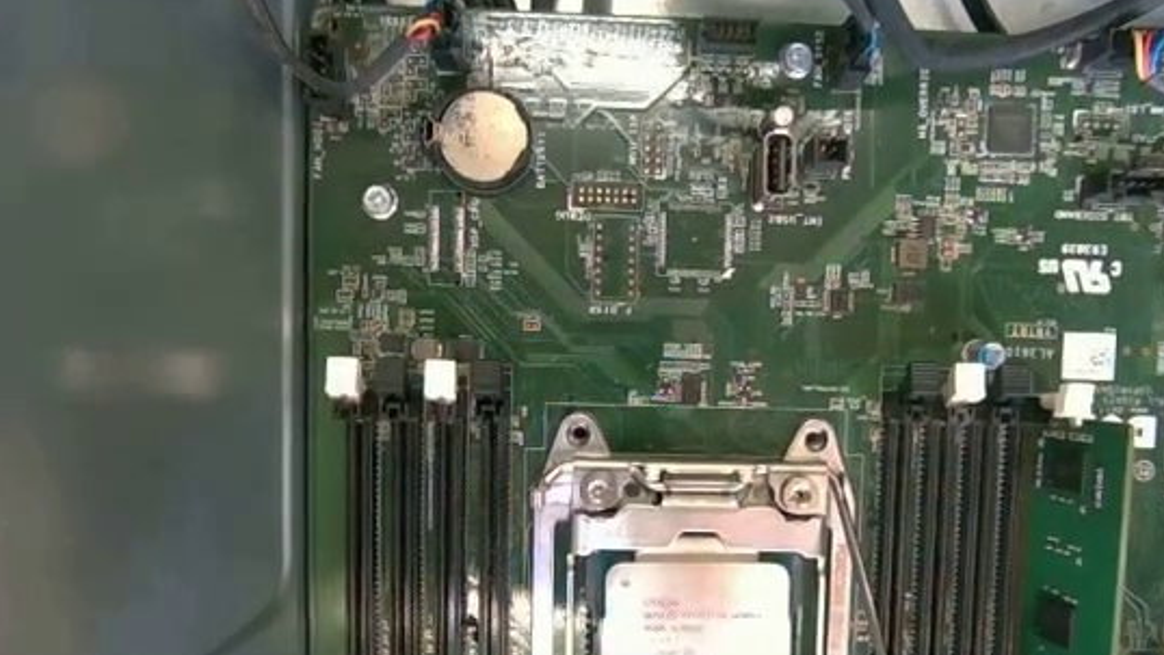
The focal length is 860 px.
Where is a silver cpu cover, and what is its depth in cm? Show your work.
Pixel: (689, 578)
Endpoints: (533, 613), (851, 618)
Size in the image = sqrt((851 - 533)**2 + (618 - 613)**2) = 318 px
True size ~ 7.6 cm
Depth = focal length * true size / size in the image = 860 * 7.6 / 318 = 20.6 cm
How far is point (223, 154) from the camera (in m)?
0.158
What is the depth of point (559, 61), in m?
0.195
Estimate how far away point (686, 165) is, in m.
0.198
